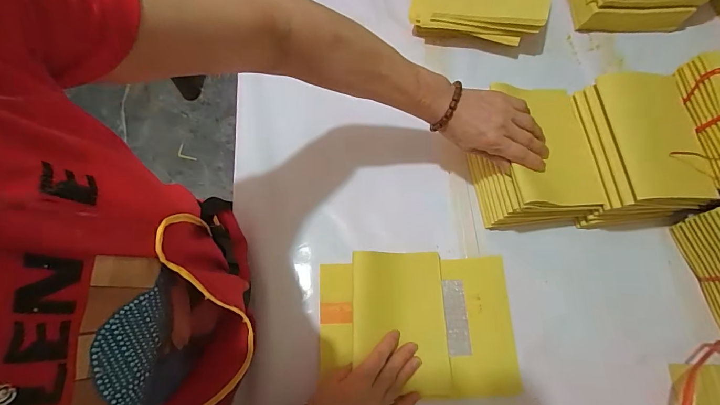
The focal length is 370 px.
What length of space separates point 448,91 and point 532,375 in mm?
348

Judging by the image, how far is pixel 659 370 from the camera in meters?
0.423

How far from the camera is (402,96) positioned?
0.383m

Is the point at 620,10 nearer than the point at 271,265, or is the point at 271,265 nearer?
the point at 271,265

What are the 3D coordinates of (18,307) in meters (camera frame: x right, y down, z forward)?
(-0.158, 0.048, 0.169)

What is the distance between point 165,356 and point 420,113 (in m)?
0.324

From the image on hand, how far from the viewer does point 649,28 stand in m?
0.593

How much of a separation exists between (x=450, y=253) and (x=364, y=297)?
0.456 feet

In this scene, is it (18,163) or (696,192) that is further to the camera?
(696,192)

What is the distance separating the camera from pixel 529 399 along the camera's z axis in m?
0.426

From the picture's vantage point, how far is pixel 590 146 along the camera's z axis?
448 mm

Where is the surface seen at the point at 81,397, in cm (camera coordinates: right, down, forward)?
(-14.4, 10.1, 18.8)

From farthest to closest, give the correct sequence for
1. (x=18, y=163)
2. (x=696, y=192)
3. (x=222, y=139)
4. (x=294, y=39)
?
(x=222, y=139) → (x=696, y=192) → (x=294, y=39) → (x=18, y=163)

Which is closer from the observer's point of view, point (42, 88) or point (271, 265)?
point (42, 88)

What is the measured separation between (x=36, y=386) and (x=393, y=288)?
12.90 inches

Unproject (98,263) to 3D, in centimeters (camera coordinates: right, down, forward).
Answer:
(-14.4, 3.4, 20.2)

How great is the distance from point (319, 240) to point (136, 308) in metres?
0.288

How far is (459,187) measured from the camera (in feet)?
1.679

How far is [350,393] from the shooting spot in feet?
1.218

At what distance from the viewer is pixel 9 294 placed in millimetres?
166

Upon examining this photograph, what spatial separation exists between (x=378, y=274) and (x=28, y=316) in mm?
318

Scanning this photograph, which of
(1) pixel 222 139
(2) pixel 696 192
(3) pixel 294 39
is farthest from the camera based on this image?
(1) pixel 222 139

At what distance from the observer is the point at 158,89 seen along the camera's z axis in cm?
157.6
